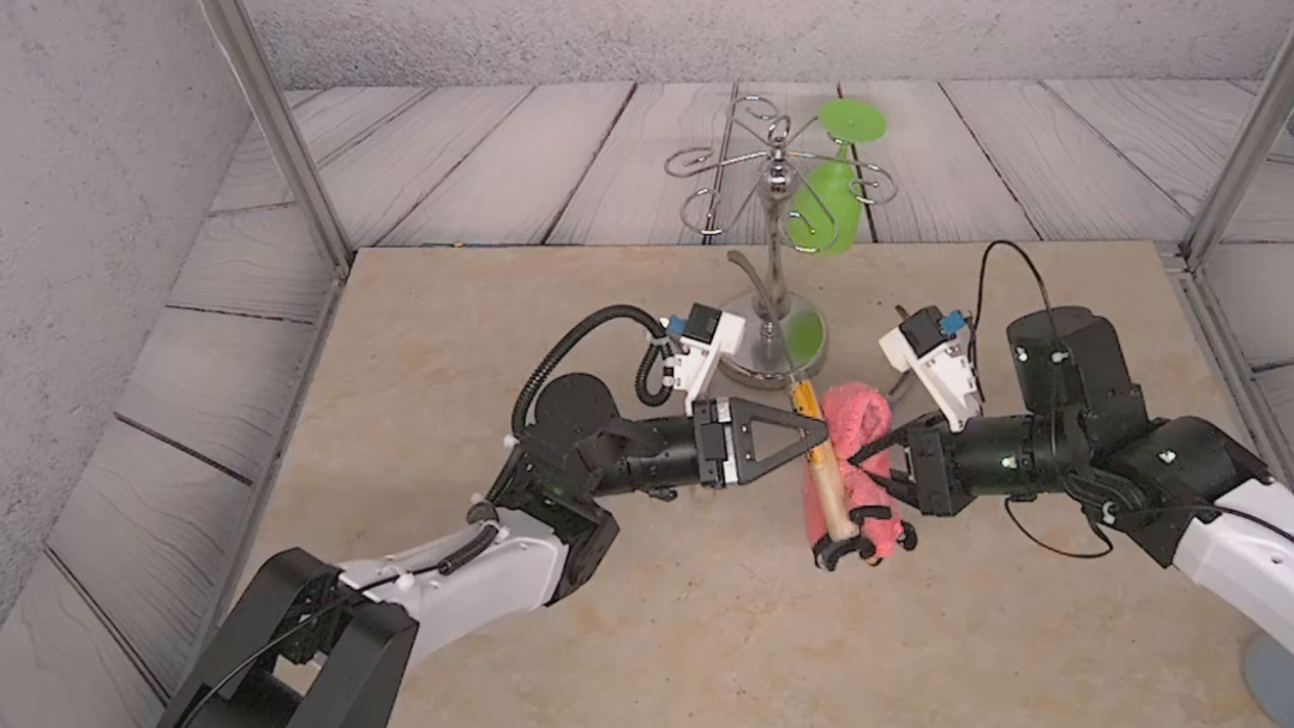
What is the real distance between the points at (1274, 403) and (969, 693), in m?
0.575
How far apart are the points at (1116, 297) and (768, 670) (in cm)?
68.5
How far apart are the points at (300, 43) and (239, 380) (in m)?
0.390
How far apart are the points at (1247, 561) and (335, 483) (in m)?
0.890
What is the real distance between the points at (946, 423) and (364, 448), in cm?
70.2
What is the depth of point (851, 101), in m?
1.094
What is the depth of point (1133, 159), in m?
1.172
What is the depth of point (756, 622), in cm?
90.5
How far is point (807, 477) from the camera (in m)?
0.721
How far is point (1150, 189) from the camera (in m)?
1.210
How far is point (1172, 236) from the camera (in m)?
1.264
